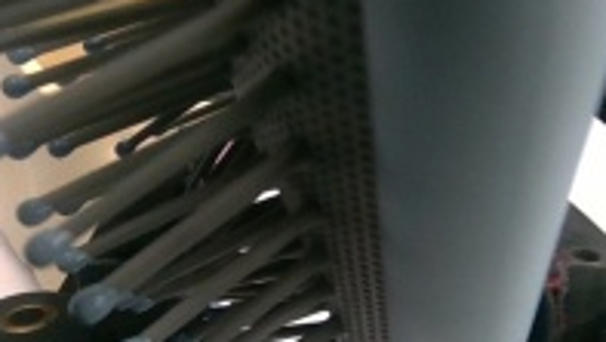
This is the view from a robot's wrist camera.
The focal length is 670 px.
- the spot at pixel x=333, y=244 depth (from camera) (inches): 2.9
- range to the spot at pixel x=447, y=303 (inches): 2.7
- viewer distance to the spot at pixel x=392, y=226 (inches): 2.5
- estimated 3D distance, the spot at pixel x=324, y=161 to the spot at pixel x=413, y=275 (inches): 0.6
